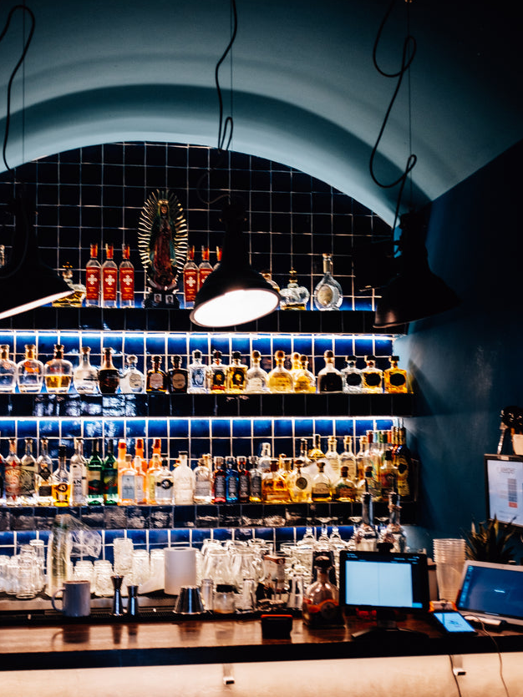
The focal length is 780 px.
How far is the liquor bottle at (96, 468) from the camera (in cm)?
466.4
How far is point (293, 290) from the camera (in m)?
5.082
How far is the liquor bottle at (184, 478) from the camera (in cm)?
479.7
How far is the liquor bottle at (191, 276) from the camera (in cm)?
498.4
